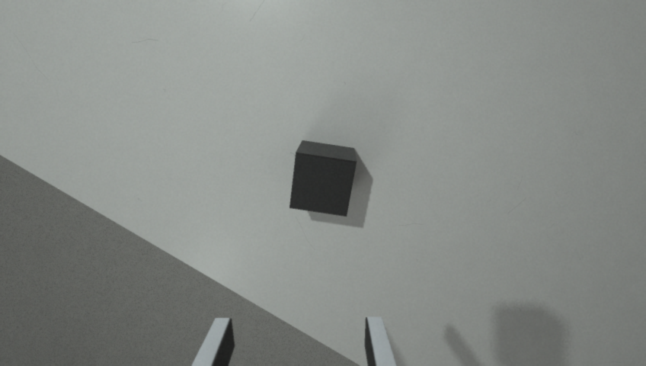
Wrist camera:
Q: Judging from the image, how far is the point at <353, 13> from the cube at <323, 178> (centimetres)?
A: 15.1 centimetres
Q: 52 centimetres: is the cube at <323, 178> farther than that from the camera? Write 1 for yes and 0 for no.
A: 0
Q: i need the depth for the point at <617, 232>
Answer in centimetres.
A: 34.5 centimetres
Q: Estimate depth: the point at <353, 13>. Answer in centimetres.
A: 28.8 centimetres
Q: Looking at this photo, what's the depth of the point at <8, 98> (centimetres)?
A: 32.9 centimetres
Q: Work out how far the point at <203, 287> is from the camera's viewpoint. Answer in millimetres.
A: 1501 millimetres
